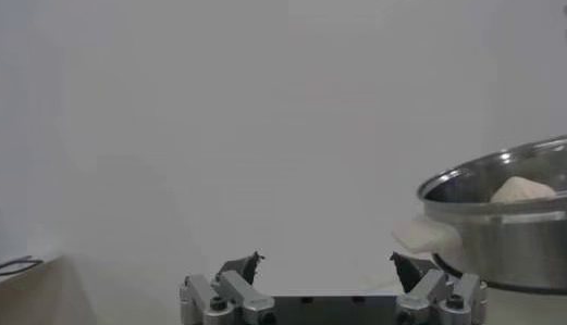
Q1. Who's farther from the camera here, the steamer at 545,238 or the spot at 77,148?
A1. the spot at 77,148

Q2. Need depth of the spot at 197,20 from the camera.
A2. 28.1 inches

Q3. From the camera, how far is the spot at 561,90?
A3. 26.6 inches

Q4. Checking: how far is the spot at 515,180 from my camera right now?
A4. 16.1 inches

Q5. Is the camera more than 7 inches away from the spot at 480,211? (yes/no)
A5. yes

